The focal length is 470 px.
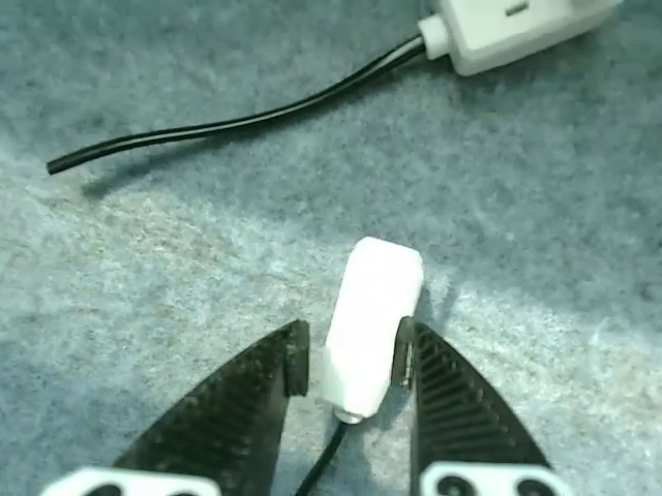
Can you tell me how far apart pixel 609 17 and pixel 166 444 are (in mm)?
160

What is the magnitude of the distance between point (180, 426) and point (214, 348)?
79mm

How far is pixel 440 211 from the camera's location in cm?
15.5

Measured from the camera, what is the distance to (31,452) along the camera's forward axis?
0.168m

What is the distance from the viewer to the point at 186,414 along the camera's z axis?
8.8 centimetres

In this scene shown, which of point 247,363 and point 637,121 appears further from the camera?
point 637,121

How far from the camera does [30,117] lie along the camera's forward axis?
0.534 ft

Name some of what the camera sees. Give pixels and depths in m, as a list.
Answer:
- white socket (375, 295): 0.133 m

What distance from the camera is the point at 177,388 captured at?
164 mm

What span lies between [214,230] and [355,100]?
0.065 metres

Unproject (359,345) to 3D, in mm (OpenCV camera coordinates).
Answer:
(5, 28, 133)

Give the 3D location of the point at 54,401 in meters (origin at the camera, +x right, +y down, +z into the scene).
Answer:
(-0.103, 0.054, 0.166)

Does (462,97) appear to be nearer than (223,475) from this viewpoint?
No

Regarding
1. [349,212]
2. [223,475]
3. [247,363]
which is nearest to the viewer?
[223,475]

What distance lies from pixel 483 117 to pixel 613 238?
0.057 meters

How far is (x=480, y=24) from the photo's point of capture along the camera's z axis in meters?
0.134

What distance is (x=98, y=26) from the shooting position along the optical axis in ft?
0.525

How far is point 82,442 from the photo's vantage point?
0.167 meters
